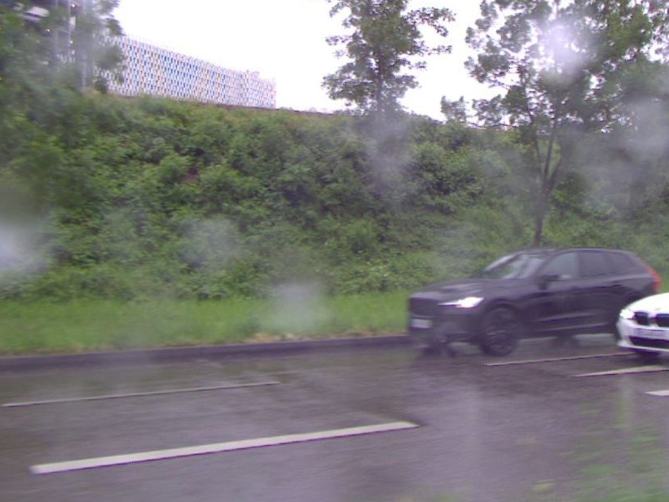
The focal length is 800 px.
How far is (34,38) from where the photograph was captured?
15010mm

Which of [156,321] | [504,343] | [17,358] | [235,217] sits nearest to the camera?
[17,358]

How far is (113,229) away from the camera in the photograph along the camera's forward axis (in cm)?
2136

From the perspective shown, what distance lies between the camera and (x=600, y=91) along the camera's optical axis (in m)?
19.9

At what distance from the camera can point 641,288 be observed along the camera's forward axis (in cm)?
1131

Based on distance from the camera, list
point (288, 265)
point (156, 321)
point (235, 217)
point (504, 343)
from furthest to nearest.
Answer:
point (235, 217) > point (288, 265) > point (156, 321) > point (504, 343)

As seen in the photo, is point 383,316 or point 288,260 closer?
point 383,316

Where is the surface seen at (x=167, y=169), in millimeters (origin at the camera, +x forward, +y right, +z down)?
(24145, -4909, -2303)

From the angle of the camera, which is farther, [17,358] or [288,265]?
[288,265]

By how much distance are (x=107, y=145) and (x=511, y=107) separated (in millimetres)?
12330

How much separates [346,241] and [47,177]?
9.79 meters

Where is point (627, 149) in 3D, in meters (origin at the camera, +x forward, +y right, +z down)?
(17.69, 6.62, -2.21)

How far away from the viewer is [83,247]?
66.5ft

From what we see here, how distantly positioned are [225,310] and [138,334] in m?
3.67

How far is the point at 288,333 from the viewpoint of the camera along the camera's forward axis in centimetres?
1316

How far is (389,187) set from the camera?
1055 inches

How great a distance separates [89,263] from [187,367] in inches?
306

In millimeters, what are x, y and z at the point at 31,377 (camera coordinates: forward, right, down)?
(11995, -4363, 1760)

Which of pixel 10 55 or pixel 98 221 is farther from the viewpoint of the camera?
pixel 98 221

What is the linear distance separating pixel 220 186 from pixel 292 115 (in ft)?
22.4

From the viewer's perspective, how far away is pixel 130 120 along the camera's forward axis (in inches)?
1040

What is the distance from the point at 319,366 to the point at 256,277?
233 inches

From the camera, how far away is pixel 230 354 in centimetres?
1297
